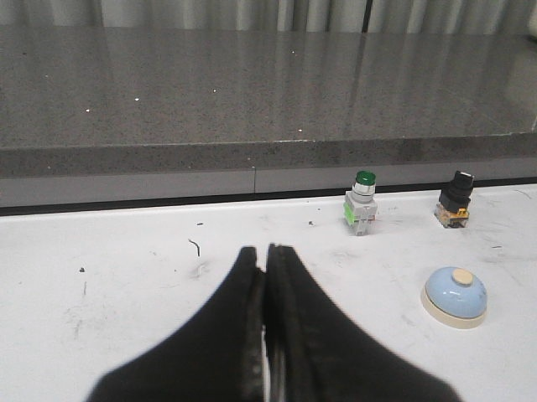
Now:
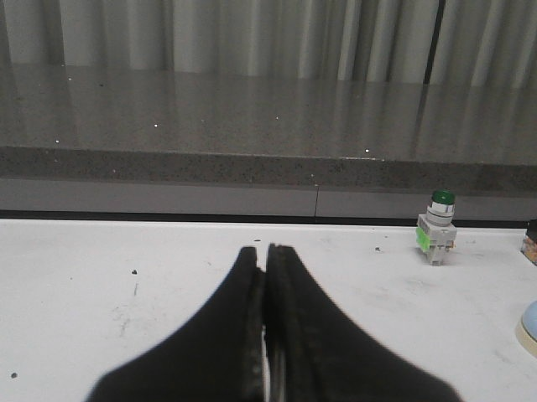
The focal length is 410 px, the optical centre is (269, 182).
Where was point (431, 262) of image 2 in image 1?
[356, 233]
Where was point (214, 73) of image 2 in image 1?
[148, 27]
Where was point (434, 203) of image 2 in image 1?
[357, 184]
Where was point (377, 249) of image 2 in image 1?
[310, 223]
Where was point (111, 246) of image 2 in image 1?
[56, 243]
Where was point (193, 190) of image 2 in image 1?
[133, 179]
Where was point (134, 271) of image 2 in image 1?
[82, 269]
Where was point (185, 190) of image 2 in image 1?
[125, 180]
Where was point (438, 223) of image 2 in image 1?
[361, 201]
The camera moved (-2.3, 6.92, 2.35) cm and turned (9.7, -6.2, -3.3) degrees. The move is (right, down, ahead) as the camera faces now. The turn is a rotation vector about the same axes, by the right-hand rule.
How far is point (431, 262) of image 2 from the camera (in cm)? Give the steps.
Match in image 1: (356, 233)
Lens distortion: small
Without the rotation = (356, 233) rotated by (-9.7, 6.2, 3.3) degrees = (403, 315)
Disparity in y = 315 − 262 = 53 px
Pixels from centre = 315 − 182 = 133 px
Depth = (focal length × move down − pixels from centre × move ahead) / disparity = (410 × 6.92 − 133 × 2.35) / 53 = (2837.2 − 312.55) / 53 = 2524.65 / 53 = 47.6 cm
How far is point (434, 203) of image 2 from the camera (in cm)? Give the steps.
Match in image 1: (357, 184)
Lens distortion: small
Without the rotation = (357, 184) rotated by (-9.7, 6.2, 3.3) degrees = (404, 262)
Disparity in y = 262 − 203 = 59 px
Pixels from centre = 262 − 182 = 80 px
Depth = (focal length × move down − pixels from centre × move ahead) / disparity = (410 × 6.92 − 80 × 2.35) / 59 = (2837.2 − 188) / 59 = 2649.2 / 59 = 44.9 cm
